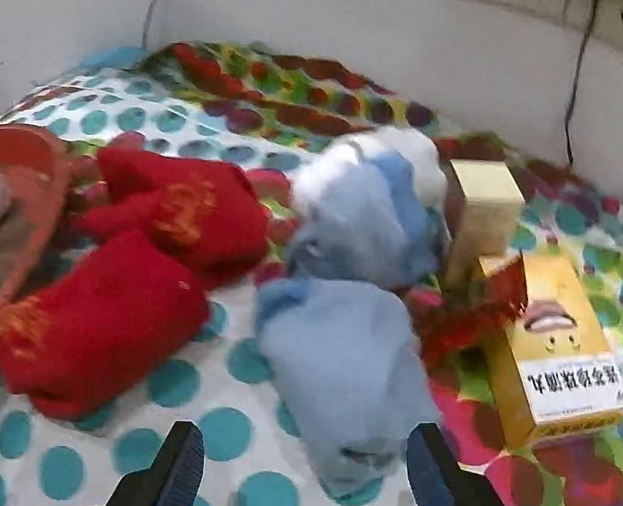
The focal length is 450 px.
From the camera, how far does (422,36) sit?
0.29m

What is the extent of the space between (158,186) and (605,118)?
0.28 m

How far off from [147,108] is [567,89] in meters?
0.31

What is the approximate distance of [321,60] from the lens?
345 mm

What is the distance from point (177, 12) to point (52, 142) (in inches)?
7.64

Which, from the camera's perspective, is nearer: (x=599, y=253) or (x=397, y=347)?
(x=397, y=347)

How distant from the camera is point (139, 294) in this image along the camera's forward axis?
0.17 m

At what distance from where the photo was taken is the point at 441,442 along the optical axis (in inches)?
3.94

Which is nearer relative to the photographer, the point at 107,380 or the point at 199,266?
the point at 107,380

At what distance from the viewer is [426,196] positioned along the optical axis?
20.8cm

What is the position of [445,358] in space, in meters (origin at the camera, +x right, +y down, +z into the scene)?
(0.061, 0.046, 0.192)

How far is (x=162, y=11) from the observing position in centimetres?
38.5

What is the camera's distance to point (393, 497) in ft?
0.49

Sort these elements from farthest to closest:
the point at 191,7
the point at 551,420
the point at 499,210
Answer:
the point at 191,7 > the point at 499,210 > the point at 551,420

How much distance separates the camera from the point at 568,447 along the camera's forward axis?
157 millimetres

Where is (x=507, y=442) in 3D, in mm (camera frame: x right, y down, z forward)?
(82, 76, 160)

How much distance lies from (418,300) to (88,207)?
0.713ft

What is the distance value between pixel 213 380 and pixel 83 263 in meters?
0.08

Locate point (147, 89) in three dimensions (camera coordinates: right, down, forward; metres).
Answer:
(-0.144, -0.151, 0.367)

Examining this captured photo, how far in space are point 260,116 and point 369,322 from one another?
0.24 metres

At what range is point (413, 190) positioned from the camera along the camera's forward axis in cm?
20.5

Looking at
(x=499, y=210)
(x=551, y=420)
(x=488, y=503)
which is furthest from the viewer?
(x=499, y=210)

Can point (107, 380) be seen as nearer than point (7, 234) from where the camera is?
Yes
